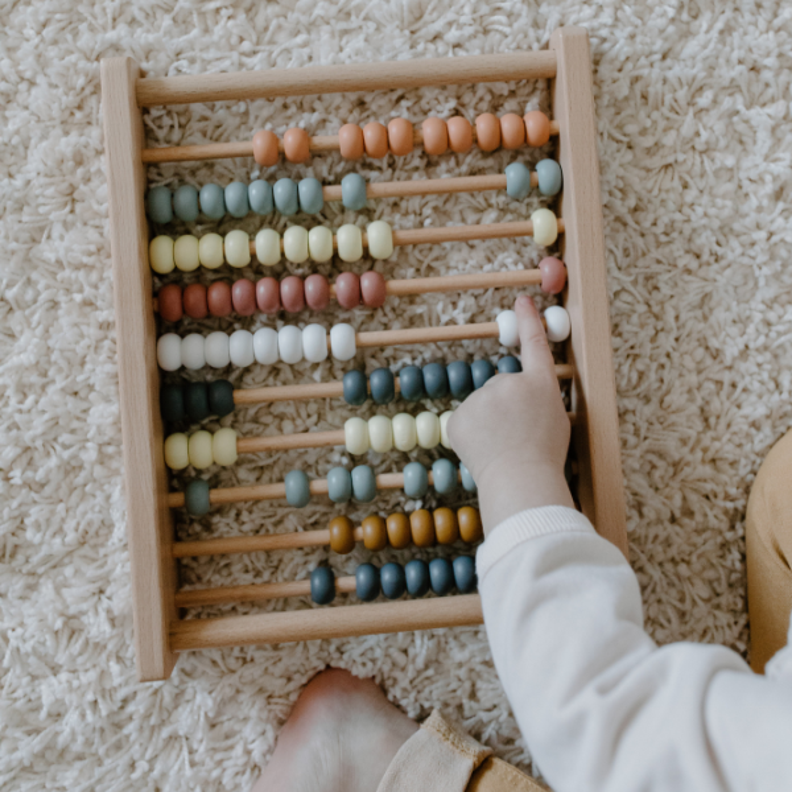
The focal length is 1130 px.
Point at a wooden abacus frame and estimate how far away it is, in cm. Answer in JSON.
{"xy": [144, 339], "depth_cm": 53.6}
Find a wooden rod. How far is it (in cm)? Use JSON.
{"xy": [329, 623], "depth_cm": 54.9}
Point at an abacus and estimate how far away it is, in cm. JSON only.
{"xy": [339, 339], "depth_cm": 55.6}
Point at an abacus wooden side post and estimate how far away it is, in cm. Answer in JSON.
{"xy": [139, 370], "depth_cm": 53.5}
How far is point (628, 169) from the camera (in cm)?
57.9
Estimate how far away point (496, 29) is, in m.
0.572
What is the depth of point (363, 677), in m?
0.592
